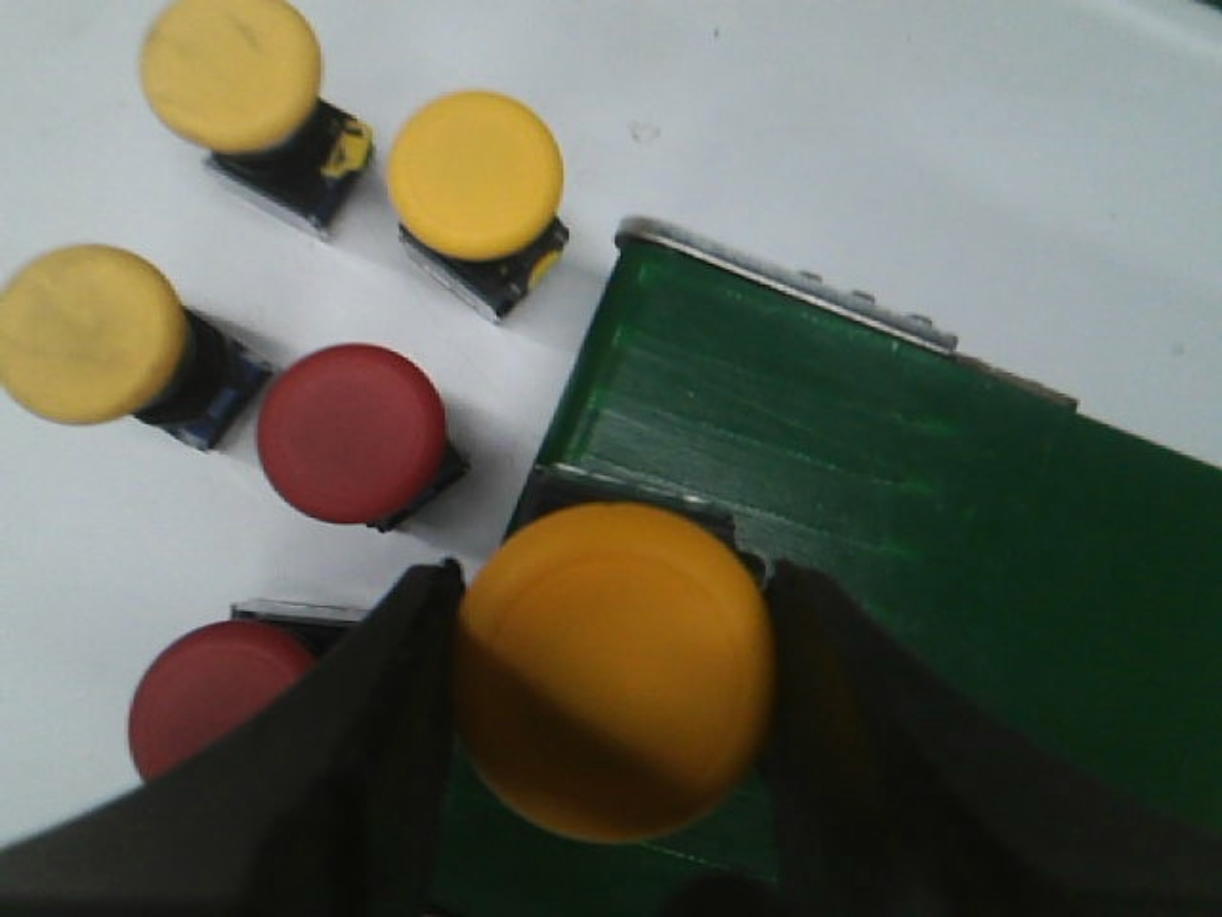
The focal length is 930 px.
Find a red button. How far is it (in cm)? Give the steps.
Pixel: (354, 415)
Opposite edges: (258, 433), (443, 433)
Apparent size = 443 - 258 = 185 px
Actual size ≈ 3.7 cm
Distance = focal length * actual size / apparent size = 930 * 3.7 / 185 = 18.6 cm
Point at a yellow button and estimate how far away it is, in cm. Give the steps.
Pixel: (478, 167)
Opposite edges: (415, 115), (535, 235)
Apparent size = sqrt((535 - 415)^2 + (235 - 115)^2) = 170 px
Actual size ≈ 3.7 cm
Distance = focal length * actual size / apparent size = 930 * 3.7 / 170 = 20.2 cm
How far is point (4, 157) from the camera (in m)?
0.27
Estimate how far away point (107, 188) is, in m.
0.27
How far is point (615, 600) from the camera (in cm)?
11.3
